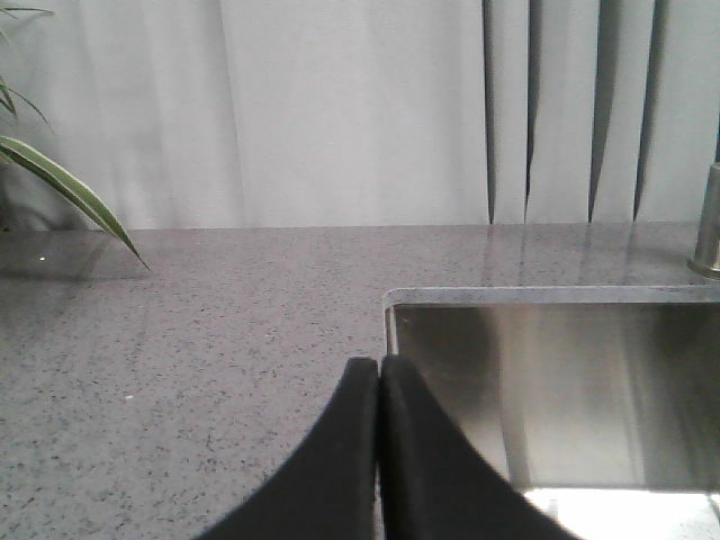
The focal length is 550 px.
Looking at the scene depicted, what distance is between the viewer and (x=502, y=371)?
46.0 centimetres

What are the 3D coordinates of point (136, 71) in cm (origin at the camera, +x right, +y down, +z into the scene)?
(-21.9, -18.2, 58.3)

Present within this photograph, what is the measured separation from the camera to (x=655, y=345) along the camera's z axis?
45.6 cm

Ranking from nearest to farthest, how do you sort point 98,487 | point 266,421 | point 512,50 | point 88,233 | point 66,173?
point 98,487
point 266,421
point 66,173
point 512,50
point 88,233

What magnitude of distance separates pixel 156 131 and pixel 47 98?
121 millimetres

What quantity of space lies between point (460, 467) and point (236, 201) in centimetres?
58.0

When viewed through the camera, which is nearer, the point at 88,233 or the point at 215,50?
the point at 215,50

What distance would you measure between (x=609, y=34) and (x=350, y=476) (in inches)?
23.29

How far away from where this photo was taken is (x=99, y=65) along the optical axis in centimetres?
58.4

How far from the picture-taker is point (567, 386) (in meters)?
0.464

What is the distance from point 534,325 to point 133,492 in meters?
0.328

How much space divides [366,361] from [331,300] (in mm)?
340

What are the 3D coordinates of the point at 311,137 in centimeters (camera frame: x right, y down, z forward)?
(-3.8, -11.7, 60.0)

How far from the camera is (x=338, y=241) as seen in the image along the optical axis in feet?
1.885

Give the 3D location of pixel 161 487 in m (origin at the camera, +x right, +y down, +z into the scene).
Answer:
(-0.087, 0.115, 0.263)

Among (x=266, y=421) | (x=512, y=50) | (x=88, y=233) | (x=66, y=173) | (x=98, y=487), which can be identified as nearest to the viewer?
(x=98, y=487)

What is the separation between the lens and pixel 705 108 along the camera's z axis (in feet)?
1.817

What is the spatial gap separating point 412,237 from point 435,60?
0.600 ft

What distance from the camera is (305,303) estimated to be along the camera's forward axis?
17.40 inches

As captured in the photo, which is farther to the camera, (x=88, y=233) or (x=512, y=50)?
(x=88, y=233)

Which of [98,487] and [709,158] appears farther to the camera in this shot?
[709,158]

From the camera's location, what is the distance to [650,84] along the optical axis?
1.814ft

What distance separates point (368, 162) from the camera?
606 millimetres
